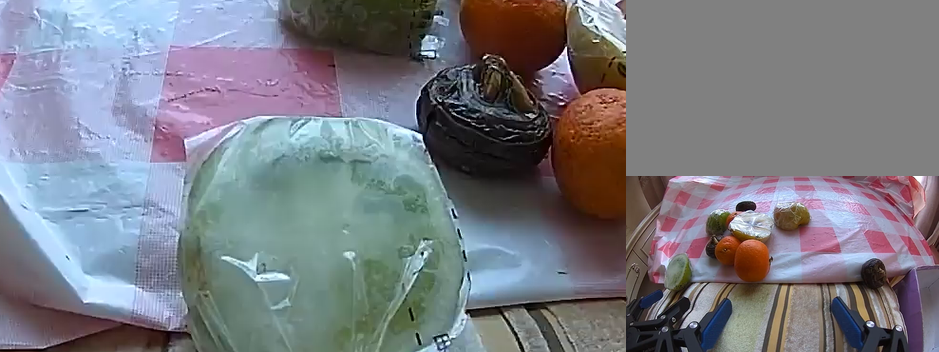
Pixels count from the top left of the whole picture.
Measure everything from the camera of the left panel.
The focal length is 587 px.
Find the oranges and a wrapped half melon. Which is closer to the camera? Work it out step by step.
Oranges: pixel (611, 151), depth ≈ 14.0 cm
Wrapped half melon: pixel (326, 257), depth ≈ 11.2 cm
Compare the depths: 11.2 < 14.0
Closer: wrapped half melon
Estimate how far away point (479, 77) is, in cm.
16.1
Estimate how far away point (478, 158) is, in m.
0.158
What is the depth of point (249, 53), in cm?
19.5
